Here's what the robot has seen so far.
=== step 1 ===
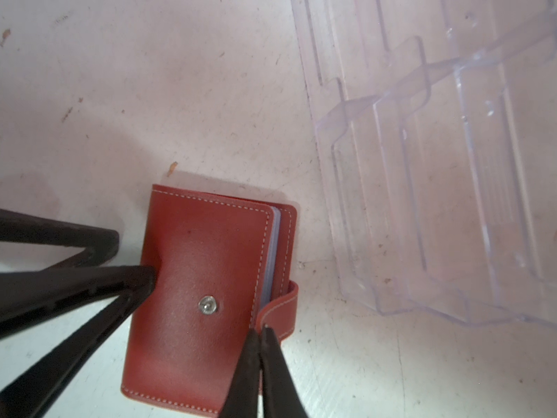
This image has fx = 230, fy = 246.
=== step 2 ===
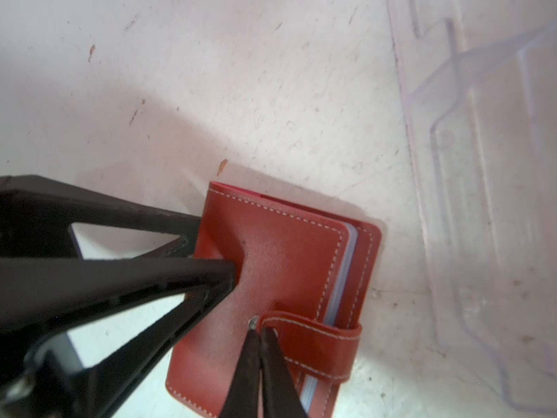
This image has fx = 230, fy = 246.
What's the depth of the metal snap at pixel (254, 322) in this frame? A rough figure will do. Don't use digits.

ten centimetres

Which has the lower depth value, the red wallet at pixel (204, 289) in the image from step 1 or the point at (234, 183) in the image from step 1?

the red wallet at pixel (204, 289) in the image from step 1

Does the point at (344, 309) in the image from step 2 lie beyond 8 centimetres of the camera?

yes

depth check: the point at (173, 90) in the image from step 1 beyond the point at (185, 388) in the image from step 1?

yes

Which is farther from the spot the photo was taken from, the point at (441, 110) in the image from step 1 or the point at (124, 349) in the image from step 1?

the point at (441, 110) in the image from step 1

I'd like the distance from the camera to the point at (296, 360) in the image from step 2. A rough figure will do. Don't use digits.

ten centimetres

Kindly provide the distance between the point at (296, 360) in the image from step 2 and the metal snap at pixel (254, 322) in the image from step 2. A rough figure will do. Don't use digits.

two centimetres

